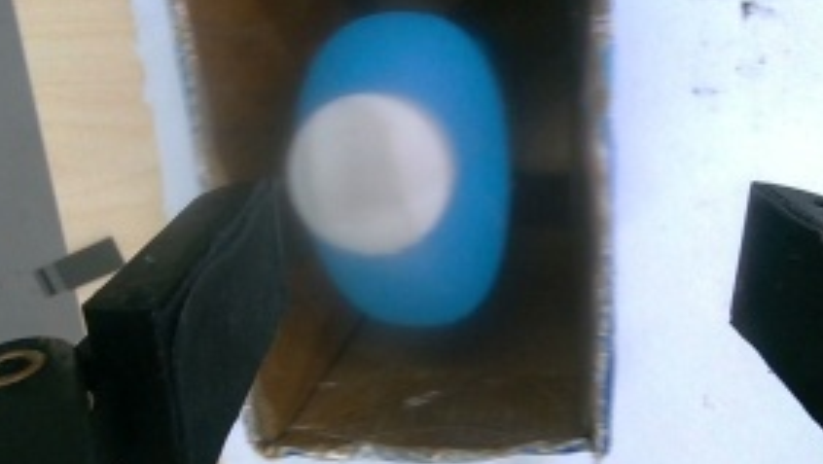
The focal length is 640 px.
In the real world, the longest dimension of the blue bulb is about 8 centimeters.
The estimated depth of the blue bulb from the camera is 12 centimeters.
